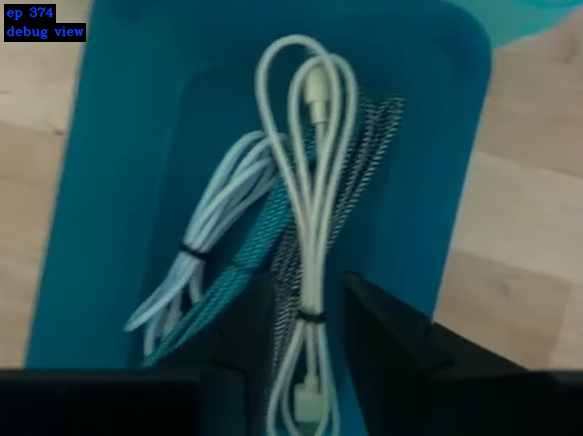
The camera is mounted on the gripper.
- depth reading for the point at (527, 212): 18.5 centimetres
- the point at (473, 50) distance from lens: 12.6 centimetres
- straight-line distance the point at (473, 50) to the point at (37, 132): 19.5 centimetres
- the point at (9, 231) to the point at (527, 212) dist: 25.0 centimetres
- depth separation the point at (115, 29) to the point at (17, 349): 6.2 centimetres
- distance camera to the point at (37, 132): 18.9 centimetres
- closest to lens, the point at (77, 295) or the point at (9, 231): the point at (77, 295)
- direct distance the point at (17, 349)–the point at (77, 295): 9.1 centimetres
